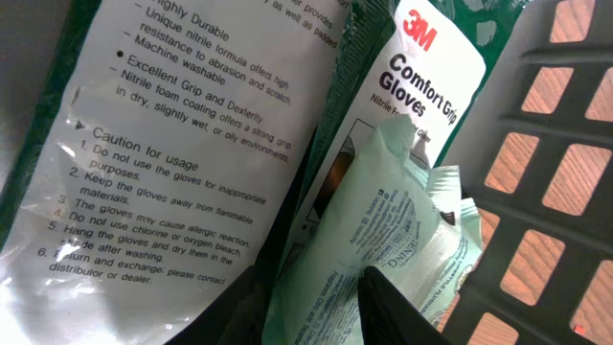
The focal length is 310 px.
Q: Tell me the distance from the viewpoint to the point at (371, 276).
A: Looks like 8.5 cm.
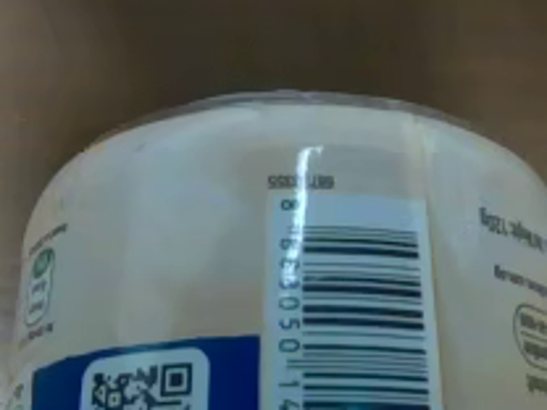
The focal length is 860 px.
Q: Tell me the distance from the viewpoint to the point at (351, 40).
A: Looks like 15.8 cm.
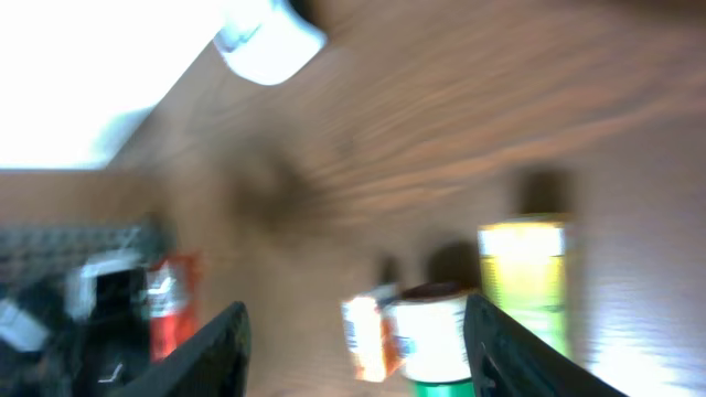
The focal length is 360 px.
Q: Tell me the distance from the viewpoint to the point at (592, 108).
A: Looks like 24.0 cm.
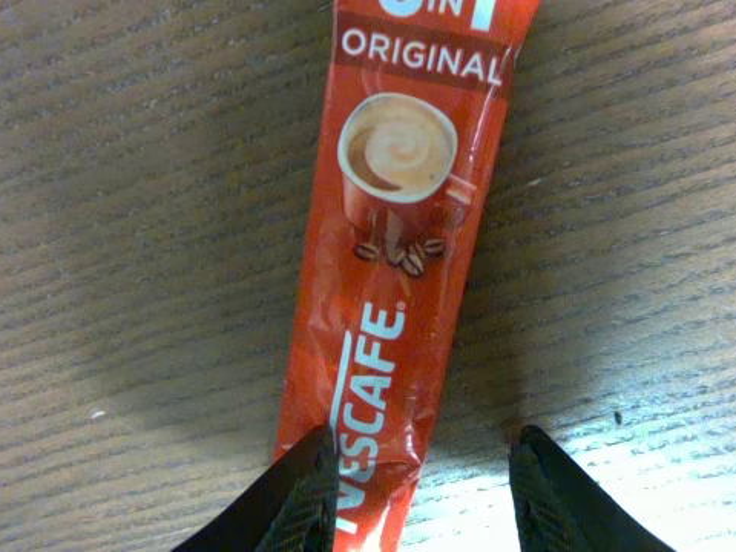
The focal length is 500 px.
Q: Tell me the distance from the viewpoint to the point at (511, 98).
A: Looks like 8.4 cm.
